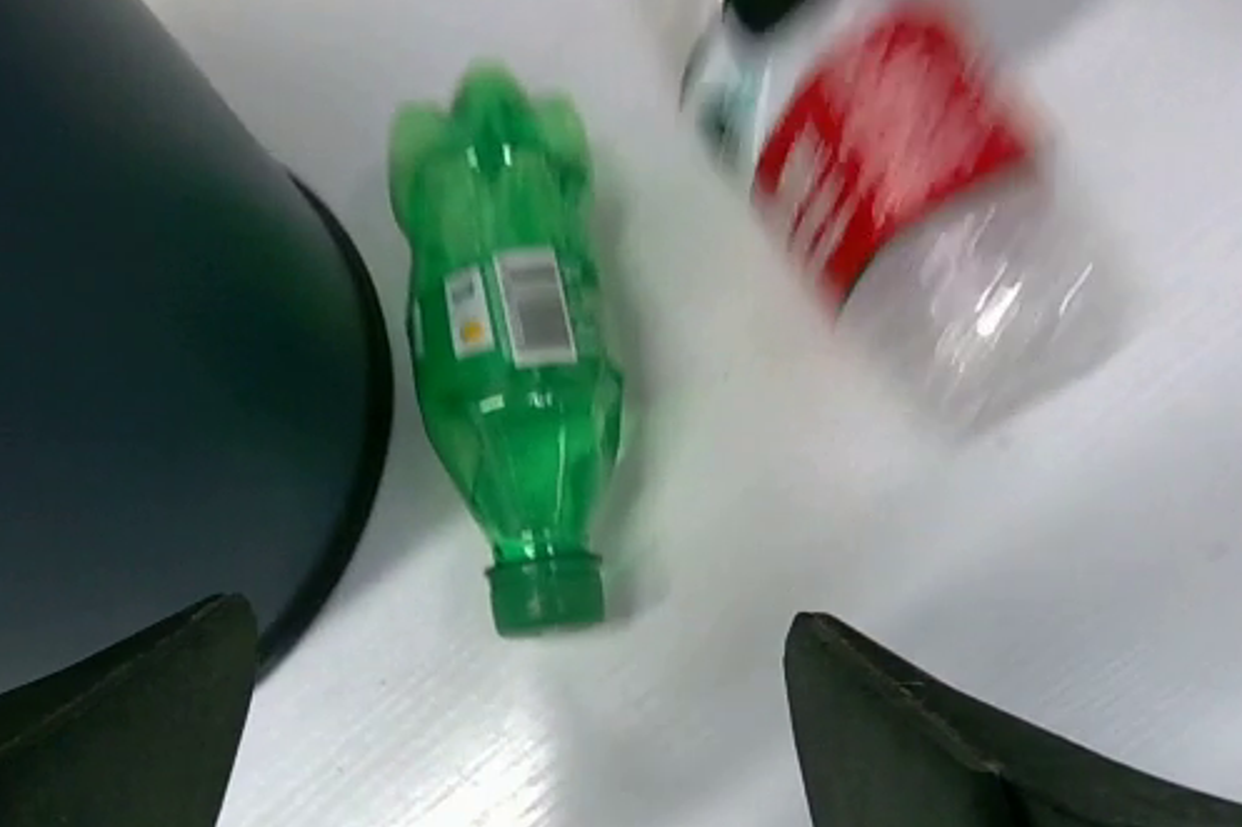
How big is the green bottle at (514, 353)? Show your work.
Physical span ≈ 16.5 cm
Endpoints: (473, 68), (555, 629)
Span in the image = √((555 - 473)² + (629 - 68)²) = 567 px
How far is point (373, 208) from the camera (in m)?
0.34
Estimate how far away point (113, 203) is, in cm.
18.7
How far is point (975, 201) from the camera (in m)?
0.24
